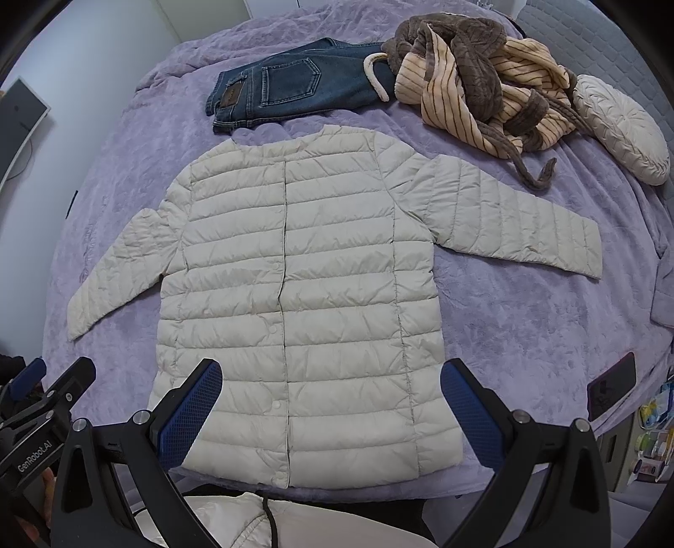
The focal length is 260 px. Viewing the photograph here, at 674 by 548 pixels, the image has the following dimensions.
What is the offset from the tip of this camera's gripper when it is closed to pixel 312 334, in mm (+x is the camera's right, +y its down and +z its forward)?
(-23, 21, 182)

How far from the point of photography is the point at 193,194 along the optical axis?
1.332ft

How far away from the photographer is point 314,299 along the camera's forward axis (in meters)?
0.323

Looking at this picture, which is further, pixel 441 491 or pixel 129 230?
pixel 129 230

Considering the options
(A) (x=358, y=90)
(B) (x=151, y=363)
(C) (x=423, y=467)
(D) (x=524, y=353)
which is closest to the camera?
(C) (x=423, y=467)

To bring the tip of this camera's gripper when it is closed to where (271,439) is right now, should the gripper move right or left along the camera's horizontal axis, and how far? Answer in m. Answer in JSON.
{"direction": "left", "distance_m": 0.070}

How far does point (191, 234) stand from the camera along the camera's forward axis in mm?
386

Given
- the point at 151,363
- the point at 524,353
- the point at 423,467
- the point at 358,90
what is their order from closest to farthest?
the point at 423,467 → the point at 524,353 → the point at 151,363 → the point at 358,90

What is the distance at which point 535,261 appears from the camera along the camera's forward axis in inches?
12.58

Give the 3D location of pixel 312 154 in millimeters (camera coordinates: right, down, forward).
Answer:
(-31, -222, 395)

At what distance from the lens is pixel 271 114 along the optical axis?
1.470ft

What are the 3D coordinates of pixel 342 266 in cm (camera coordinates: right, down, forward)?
(1.5, -2.7, 33.4)

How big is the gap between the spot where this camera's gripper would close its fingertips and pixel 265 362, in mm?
199

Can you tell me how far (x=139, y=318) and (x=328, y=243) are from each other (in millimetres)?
366

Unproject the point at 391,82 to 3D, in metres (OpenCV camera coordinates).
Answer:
(0.132, -0.437, 0.415)

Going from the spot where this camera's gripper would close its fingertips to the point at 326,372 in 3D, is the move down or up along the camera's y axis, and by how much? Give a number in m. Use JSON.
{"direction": "down", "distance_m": 0.064}

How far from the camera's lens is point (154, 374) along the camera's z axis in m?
0.343

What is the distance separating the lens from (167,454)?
62 mm

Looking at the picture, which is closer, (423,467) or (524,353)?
(423,467)

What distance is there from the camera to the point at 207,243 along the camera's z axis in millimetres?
377

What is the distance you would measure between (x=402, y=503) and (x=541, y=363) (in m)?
0.287

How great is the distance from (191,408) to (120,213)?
629 millimetres

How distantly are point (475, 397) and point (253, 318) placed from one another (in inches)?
11.32

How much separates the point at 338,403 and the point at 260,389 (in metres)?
0.097

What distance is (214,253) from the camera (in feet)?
1.205

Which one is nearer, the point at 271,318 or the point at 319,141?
the point at 271,318

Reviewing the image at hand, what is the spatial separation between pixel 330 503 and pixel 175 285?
1.324 ft
